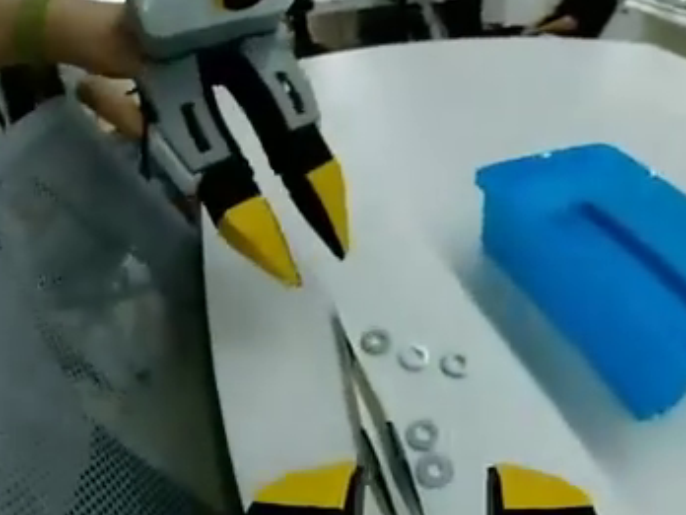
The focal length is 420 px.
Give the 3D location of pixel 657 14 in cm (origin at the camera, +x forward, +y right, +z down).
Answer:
(192.4, 210.3, -177.5)

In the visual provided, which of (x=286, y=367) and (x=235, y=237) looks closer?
(x=235, y=237)

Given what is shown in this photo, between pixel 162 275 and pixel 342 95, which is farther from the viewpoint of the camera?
pixel 342 95

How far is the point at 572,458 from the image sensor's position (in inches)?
5.67

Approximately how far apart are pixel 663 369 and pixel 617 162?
16.9 centimetres

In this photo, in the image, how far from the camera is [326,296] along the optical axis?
0.790 feet

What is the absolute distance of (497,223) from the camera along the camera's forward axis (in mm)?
227

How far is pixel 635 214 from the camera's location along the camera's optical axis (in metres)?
0.229

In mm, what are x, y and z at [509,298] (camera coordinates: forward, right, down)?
(220, 93, 24)

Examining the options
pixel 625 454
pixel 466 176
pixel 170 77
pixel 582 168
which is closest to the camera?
pixel 625 454

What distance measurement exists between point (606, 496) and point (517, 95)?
18.67 inches

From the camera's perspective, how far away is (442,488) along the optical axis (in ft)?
0.485

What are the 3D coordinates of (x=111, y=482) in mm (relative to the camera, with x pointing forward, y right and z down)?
(155, -116, 103)

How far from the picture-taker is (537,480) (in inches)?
3.14

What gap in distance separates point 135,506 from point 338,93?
19.60 inches

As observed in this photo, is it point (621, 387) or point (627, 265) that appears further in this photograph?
point (627, 265)

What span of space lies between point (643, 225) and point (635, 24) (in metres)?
2.981

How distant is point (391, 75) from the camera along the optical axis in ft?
1.840

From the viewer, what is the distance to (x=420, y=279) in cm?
24.1

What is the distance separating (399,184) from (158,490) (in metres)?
0.269

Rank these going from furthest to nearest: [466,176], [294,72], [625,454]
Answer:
1. [466,176]
2. [294,72]
3. [625,454]

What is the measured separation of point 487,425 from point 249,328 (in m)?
0.137

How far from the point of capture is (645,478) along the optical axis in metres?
0.126
